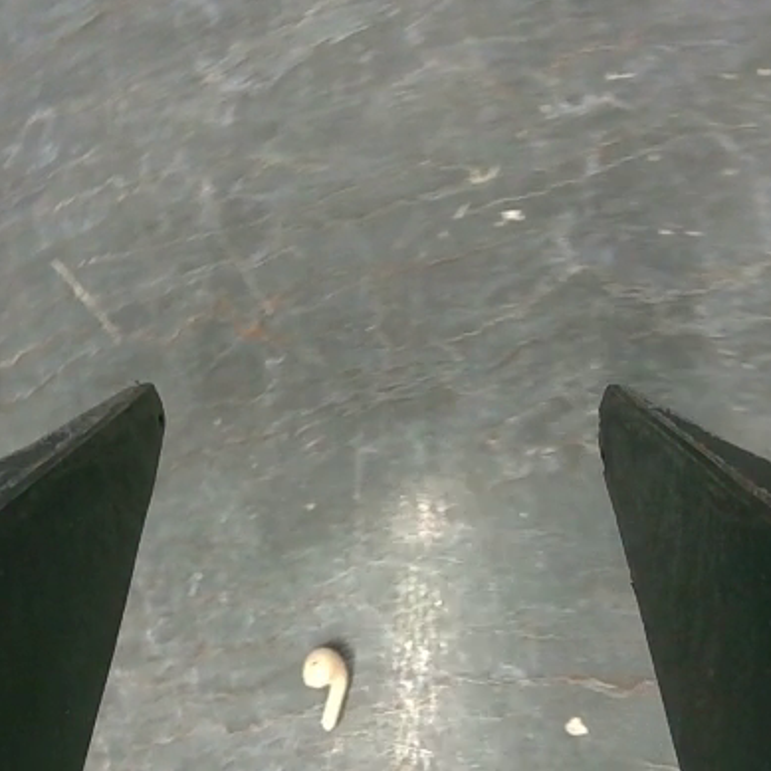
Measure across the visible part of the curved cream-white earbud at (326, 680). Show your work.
True span ≈ 3.3 cm
Edges: (326, 647), (326, 728)
Span in pixels = 728 - 647 = 81 px
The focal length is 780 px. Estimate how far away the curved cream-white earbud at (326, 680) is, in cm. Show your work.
Distance = focal length * true span / span in pixels = 780 * 3.3 / 81 = 31.8 cm
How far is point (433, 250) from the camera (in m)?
0.348
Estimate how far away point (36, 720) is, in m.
0.097
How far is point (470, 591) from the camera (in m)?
0.309
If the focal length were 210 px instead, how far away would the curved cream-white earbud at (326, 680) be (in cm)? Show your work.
Distance = focal length * true span / span in pixels = 210 * 3.3 / 81 = 8.6 cm
